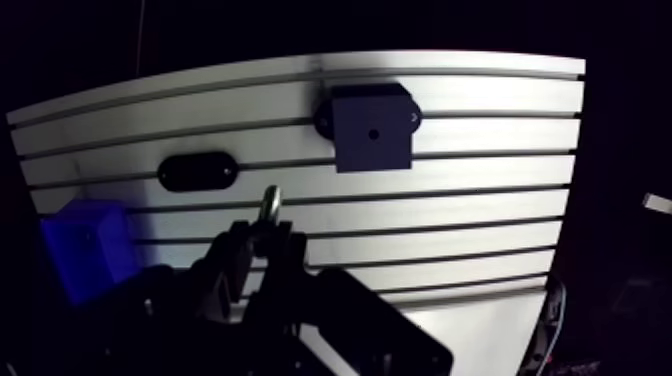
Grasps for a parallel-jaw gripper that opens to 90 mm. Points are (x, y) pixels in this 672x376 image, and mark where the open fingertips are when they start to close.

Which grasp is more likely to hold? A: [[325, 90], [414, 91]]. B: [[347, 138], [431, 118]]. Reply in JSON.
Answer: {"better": "A", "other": "finger_hits_object"}

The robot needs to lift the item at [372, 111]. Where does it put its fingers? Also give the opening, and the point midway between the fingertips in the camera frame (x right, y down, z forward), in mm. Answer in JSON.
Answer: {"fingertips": [[325, 127], [414, 124]], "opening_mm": 90, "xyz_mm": [39, -74, 382]}

